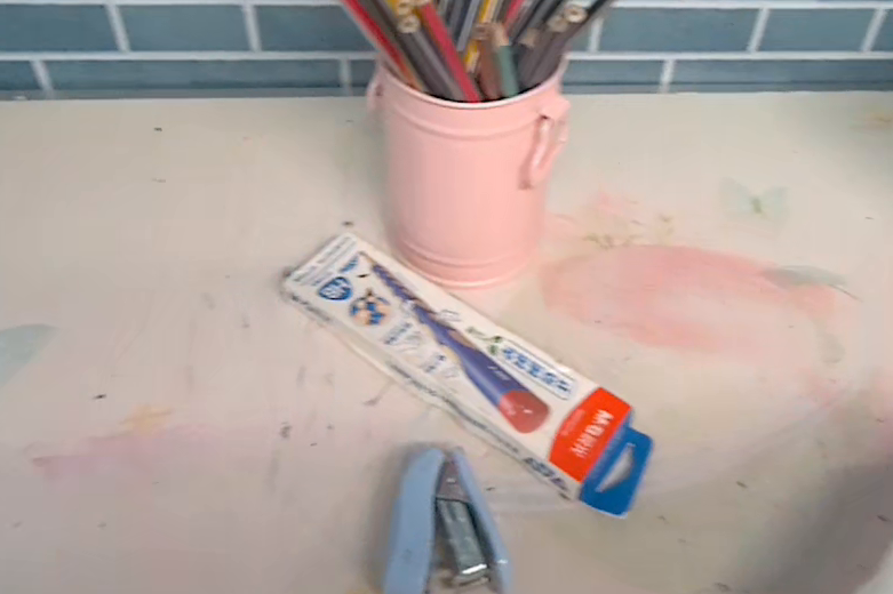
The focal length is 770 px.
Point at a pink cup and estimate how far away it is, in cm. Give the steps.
Location: (468, 152)
Opposite edges: (385, 178), (545, 179)
Size in the image = √((545 - 385)² + (179 - 178)²) = 160 px
Physical size ≈ 8.3 cm
Depth = focal length × physical size / size in the image = 770 × 8.3 / 160 = 39.9 cm
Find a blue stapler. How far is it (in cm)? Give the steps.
Location: (445, 532)
Opposite edges: (390, 536), (492, 516)
Size in the image = √((492 - 390)² + (536 - 516)²) = 104 px
Physical size ≈ 4.1 cm
Depth = focal length × physical size / size in the image = 770 × 4.1 / 104 = 30.4 cm
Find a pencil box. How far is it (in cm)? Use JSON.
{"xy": [536, 409], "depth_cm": 35.5}
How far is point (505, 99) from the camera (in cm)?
35.2
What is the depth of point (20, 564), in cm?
30.9
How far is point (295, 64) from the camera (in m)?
0.552
